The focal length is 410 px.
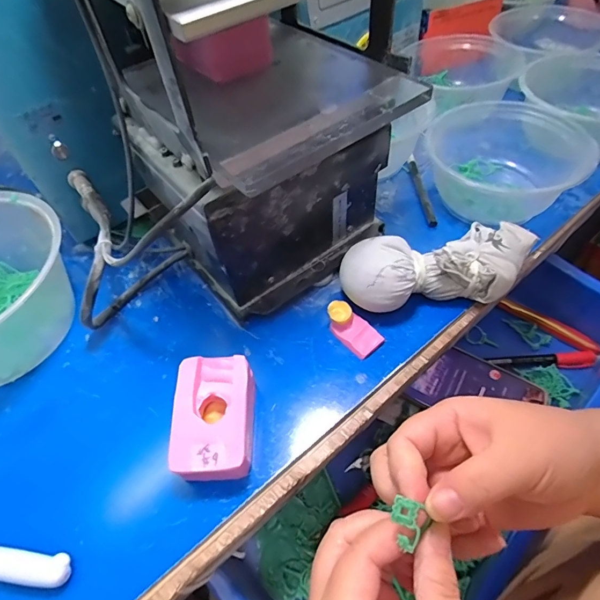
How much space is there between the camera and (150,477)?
264mm

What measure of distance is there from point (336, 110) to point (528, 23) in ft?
1.538

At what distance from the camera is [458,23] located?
0.497 m

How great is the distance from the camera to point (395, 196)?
0.403 meters

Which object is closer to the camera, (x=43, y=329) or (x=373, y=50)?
(x=373, y=50)

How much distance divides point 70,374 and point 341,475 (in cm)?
24.9

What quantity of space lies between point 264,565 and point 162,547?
0.460 ft

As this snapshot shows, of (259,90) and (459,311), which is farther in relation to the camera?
(459,311)

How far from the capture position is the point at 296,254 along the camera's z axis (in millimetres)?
331

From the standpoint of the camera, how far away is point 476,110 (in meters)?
0.386

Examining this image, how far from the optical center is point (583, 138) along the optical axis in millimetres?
352

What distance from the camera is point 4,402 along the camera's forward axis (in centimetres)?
30.8

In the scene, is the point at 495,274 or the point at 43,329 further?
the point at 43,329

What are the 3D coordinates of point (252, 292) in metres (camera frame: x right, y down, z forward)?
(-0.037, -0.006, 0.320)

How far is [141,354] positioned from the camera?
0.321 m

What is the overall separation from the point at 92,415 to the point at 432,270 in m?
0.271

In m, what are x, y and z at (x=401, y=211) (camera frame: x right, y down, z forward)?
(0.099, -0.086, 0.392)

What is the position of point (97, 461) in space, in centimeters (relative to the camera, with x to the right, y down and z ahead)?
(-13.5, 10.8, 27.4)

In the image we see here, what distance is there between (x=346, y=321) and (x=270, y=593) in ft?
0.763

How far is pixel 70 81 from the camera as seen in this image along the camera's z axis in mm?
293

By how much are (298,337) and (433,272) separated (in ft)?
0.377
